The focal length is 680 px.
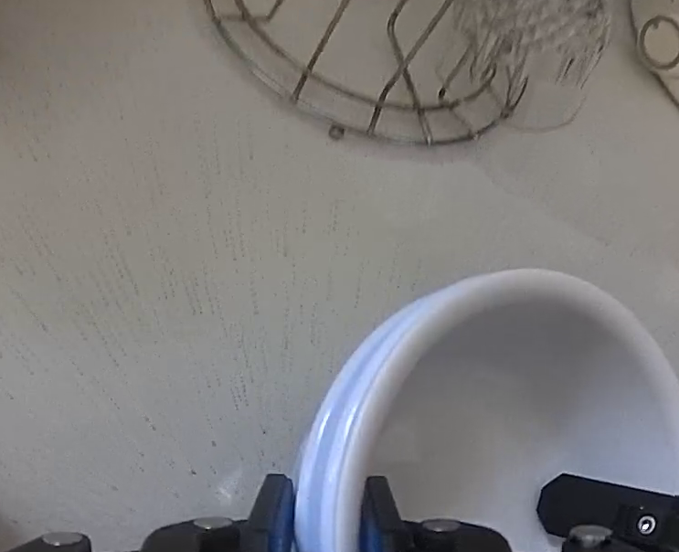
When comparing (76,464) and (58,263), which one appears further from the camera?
(58,263)

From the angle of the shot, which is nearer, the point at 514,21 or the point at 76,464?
the point at 76,464

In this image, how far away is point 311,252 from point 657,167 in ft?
0.777

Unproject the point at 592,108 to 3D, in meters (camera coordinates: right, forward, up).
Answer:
(0.147, 0.373, 0.100)

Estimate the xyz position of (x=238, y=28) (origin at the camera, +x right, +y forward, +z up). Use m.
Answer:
(-0.046, 0.296, 0.113)

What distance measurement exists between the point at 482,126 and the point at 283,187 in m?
0.114

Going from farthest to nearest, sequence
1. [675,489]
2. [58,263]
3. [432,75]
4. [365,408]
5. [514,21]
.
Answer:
1. [432,75]
2. [514,21]
3. [58,263]
4. [675,489]
5. [365,408]

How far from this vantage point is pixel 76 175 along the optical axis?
0.243 metres

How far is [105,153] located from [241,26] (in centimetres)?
9.4

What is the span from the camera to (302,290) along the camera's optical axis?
25.9 cm

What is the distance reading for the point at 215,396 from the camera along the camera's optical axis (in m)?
0.230

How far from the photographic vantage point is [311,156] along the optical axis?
28.4cm

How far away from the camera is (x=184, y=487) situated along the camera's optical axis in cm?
21.4

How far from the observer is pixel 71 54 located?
262 millimetres

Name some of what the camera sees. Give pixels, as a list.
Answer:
- wire glass rack (384,26)

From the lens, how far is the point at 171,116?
10.54 inches

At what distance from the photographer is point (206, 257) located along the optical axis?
0.817 feet

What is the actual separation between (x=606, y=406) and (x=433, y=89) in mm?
189
